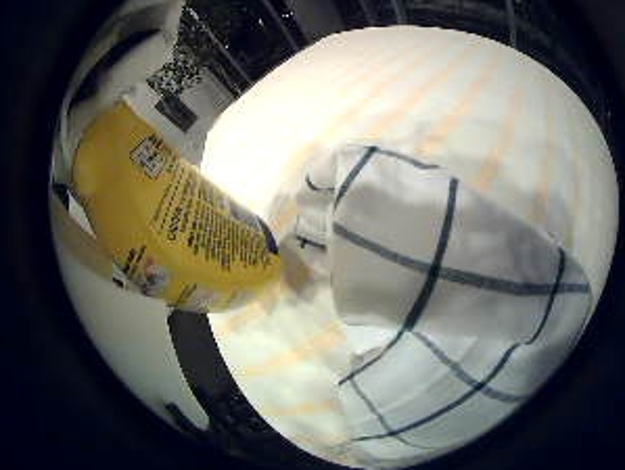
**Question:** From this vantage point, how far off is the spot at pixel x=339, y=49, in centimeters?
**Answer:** 30.7 cm

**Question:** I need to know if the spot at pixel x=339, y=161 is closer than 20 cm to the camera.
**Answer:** yes

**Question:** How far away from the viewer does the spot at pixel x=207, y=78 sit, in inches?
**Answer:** 56.3 in

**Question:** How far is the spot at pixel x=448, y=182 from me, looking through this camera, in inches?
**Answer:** 2.1 in

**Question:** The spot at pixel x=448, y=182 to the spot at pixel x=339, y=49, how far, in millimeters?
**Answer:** 689 mm

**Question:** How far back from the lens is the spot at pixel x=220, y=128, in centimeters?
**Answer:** 50.7 cm

